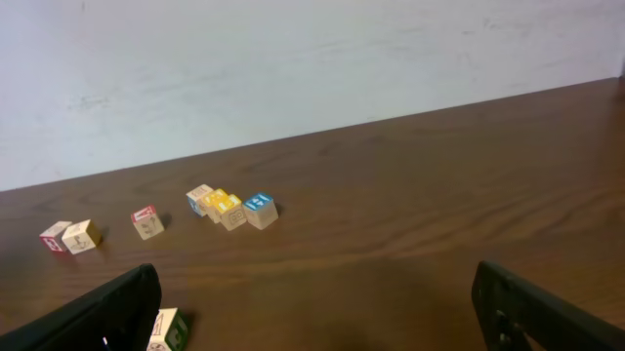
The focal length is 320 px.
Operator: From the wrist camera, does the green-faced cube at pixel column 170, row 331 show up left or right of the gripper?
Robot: Left.
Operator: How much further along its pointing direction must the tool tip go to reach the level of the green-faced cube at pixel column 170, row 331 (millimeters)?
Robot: 110 millimeters.
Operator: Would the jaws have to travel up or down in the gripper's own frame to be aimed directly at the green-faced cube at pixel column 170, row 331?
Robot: Down.
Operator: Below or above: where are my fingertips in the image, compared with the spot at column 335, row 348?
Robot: Above.
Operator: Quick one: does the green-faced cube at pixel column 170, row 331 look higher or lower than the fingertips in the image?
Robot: Lower.
